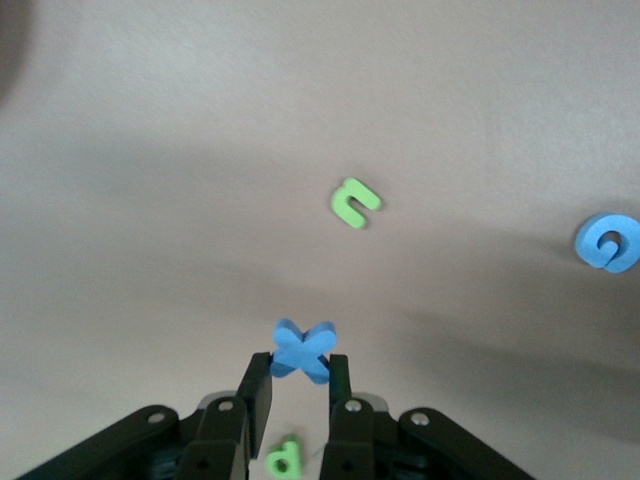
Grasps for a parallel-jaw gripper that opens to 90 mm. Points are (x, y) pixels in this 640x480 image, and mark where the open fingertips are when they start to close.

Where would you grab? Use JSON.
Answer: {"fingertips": [[327, 176], [385, 227]]}

